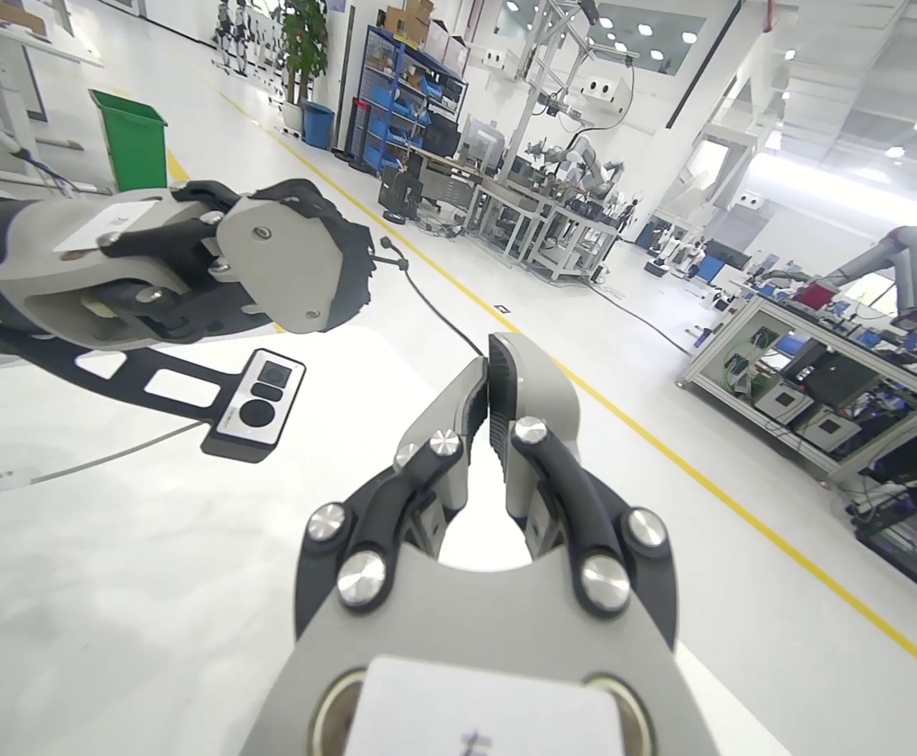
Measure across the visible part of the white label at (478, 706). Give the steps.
Actual span ~ 3.4 cm
Edges: (357, 706), (615, 706)
Span in pixels = 615 - 357 = 258 px
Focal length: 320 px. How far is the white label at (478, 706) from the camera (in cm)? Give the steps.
Depth = focal length * actual span / span in pixels = 320 * 3.4 / 258 = 4.2 cm
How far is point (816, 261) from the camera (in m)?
4.94
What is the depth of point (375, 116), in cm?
420.4
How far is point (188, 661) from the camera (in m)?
0.23
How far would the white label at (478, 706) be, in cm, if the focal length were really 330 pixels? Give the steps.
Depth = focal length * actual span / span in pixels = 330 * 3.4 / 258 = 4.3 cm
